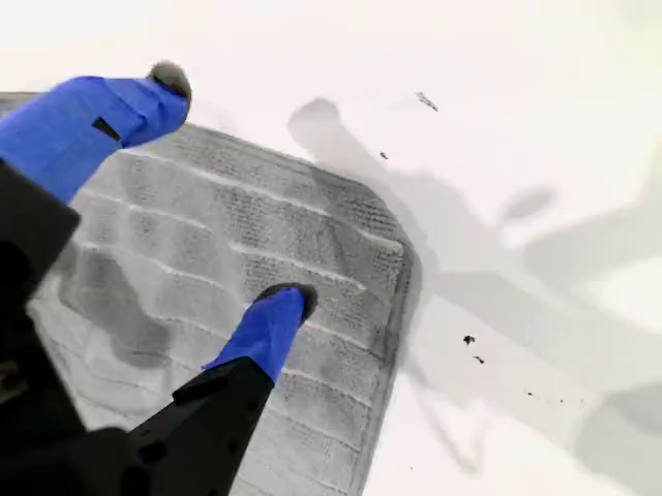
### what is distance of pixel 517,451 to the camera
About 183 mm.

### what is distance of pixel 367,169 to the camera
About 165 mm.

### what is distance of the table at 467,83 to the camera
About 145 mm.

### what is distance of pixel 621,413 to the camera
About 163 mm.

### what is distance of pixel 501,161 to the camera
About 152 mm.

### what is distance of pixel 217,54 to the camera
About 168 mm.

